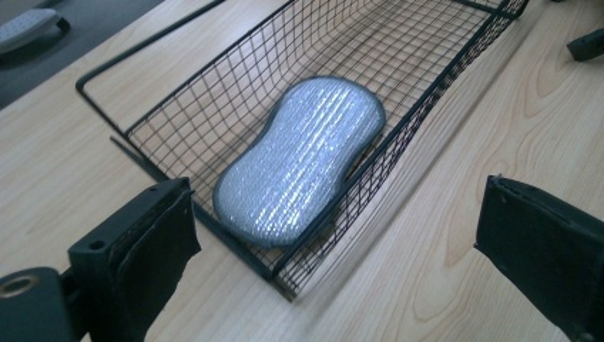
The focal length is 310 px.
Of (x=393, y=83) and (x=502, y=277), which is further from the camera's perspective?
(x=393, y=83)

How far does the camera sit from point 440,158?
9.98 inches

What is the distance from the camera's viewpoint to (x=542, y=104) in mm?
268

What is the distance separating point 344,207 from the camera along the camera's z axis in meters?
0.24

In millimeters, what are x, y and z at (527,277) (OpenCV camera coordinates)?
(57, 27, 78)

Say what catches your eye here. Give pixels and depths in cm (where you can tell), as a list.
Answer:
- basket (399, 140)
- sponge (299, 161): 24.4 cm

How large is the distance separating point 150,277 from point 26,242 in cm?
28.7

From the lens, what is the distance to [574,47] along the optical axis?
10.85 inches

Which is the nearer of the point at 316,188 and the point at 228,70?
the point at 316,188

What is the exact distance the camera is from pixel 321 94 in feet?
0.92

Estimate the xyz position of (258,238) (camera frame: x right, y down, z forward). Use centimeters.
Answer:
(-3.0, 4.7, 21.6)

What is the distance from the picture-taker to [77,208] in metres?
0.28

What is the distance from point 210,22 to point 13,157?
0.864 feet

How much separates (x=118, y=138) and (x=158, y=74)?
90 millimetres

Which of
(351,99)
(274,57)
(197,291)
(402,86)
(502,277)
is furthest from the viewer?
(274,57)

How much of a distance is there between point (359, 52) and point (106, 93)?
0.29 meters

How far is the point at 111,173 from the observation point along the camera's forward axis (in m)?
0.29

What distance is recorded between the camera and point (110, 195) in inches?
11.00
